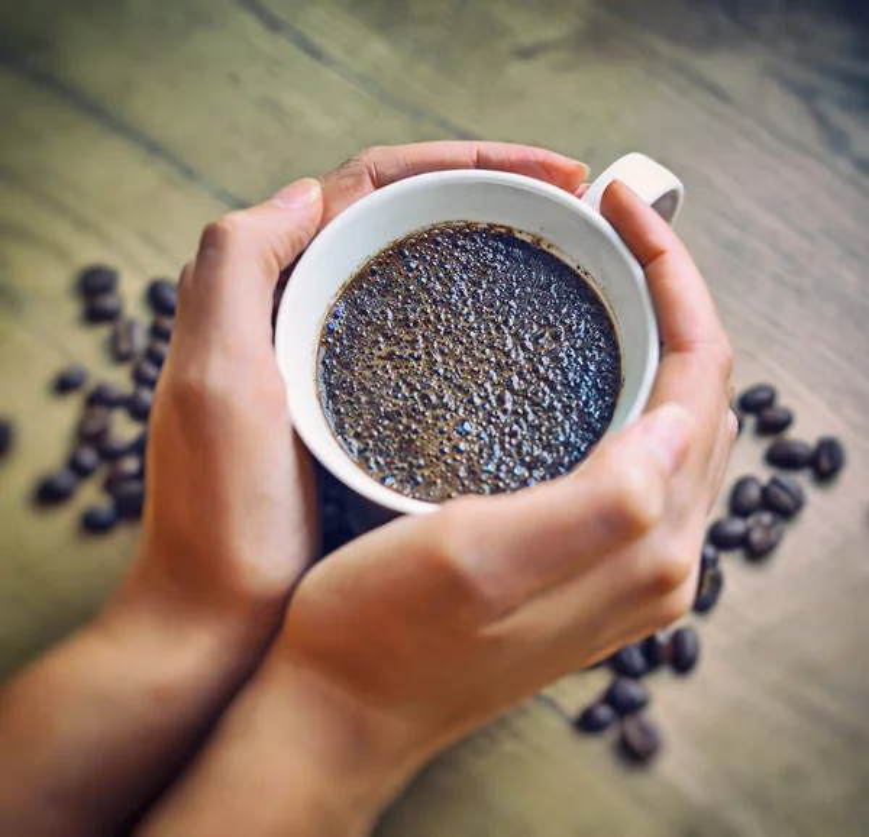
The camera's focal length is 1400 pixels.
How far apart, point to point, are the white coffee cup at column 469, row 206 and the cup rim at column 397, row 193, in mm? Around 19 mm.
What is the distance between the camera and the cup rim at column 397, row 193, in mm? Looks like 319 mm.
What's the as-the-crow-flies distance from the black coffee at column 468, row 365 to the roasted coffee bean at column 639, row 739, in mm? Approximately 110 mm.
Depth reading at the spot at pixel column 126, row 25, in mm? Estimated at 426 mm.
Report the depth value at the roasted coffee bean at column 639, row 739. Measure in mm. Somewhere near 358 mm.
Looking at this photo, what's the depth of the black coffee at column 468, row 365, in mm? Maybe 324 mm.
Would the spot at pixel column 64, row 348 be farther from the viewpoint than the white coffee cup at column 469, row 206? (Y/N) Y.
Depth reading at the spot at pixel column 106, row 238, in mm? Roughly 405 mm from the viewpoint.
